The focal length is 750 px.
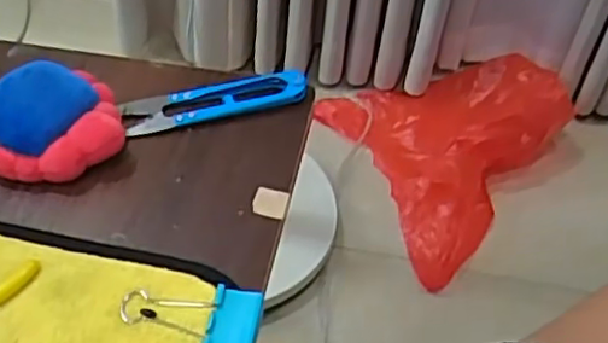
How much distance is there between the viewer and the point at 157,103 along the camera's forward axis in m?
0.44

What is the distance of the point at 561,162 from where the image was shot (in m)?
1.21

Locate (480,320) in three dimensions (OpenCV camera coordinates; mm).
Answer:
(221, 191, 1013)

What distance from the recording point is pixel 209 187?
398 millimetres

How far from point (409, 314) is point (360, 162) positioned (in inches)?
11.27

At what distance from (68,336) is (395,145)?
92.4 cm

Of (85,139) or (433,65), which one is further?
(433,65)

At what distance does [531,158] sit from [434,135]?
15.5 centimetres

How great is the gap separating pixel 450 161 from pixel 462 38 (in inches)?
11.06

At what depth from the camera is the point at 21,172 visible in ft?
1.26

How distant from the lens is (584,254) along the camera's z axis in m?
1.11

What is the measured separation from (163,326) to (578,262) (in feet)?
2.88

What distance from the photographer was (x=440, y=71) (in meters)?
1.34

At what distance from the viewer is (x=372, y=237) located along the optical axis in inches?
43.58

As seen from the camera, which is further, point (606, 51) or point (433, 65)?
point (433, 65)

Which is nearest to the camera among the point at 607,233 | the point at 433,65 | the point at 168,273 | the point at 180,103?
the point at 168,273

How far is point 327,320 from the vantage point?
1024 millimetres

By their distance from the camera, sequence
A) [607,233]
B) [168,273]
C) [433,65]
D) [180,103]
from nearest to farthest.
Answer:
[168,273] < [180,103] < [607,233] < [433,65]

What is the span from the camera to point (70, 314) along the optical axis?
33.4cm

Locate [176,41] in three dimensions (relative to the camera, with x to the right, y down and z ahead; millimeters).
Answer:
(-239, -243, 1396)

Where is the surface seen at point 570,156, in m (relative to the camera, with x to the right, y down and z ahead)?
(0.394, -0.022, 1.225)

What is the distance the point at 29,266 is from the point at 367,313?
69.6 cm
